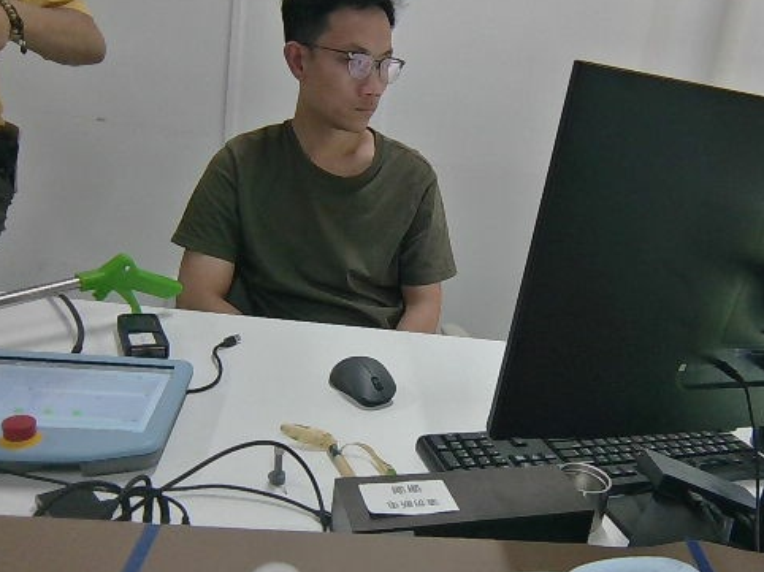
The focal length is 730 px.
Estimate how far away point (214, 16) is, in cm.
212.3
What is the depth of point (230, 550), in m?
0.493
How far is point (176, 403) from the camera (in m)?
0.814
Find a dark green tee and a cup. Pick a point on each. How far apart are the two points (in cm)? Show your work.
Dark green tee: pixel (322, 247), depth ≈ 136.9 cm
Cup: pixel (590, 480), depth ≈ 77.5 cm
Difference across the image ≈ 50.6 cm
Depth difference = 136.9 - 77.5 = 59.4 cm
Distance = √(difference across the image² + depth difference²) = √(50.6² + 59.4²) = 78.0 cm
